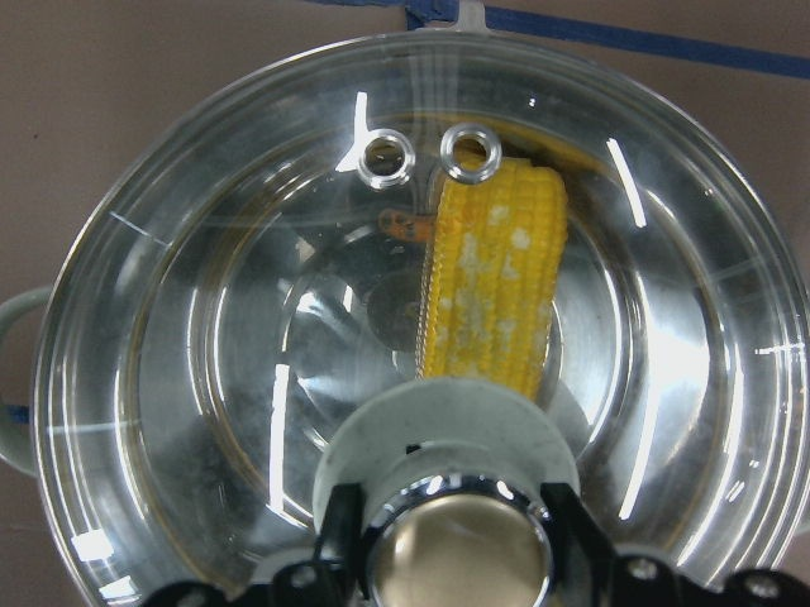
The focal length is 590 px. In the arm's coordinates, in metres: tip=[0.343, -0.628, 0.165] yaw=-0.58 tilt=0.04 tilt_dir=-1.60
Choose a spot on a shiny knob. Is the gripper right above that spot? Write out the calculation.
Shiny knob: pixel (456, 555)
Going straight down, the gripper lands at: (450, 515)
Gap right in the picture ~ -0.002 m
Gap up in the picture ~ 0.006 m, ignoring height (the point only appears below the landing spot because of the viewpoint)
Picture right, in the arm's axes = (cos(yaw), sin(yaw)) = (cos(-0.58), sin(-0.58)) = (0.836, -0.548)
Picture up, in the arm's axes = (-sin(yaw), cos(yaw)) = (0.548, 0.836)
Move = gap right * picture right + gap up * picture up = -0.002 * (0.836, -0.548) + 0.006 * (0.548, 0.836) = (0.002, 0.006) m
New position = tip + move = (0.343, -0.628) + (0.002, 0.006) = (0.345, -0.622) m
Length of the move = sqrt(0.002**2 + 0.006**2) = 0.006 m
Lined up (within 0.02 m)? 0.006 < 0.02, so yes
